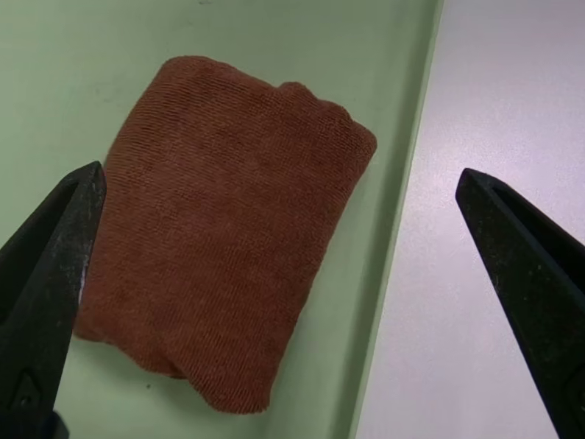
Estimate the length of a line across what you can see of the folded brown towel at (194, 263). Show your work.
Real size ≈ 11.1 cm
Endpoints: (150, 370), (269, 84)
Size in the image = sqrt((269 - 150)^2 + (370 - 84)^2) = 310 px
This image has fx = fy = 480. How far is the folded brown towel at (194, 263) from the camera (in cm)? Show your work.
Depth = focal length * real size / size in the image = 480 * 11.1 / 310 = 17.2 cm
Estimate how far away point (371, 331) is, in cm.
20.4
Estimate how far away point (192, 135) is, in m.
0.175
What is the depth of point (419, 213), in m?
0.217
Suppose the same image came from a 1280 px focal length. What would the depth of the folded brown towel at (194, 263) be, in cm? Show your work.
Depth = focal length * real size / size in the image = 1280 * 11.1 / 310 = 45.8 cm
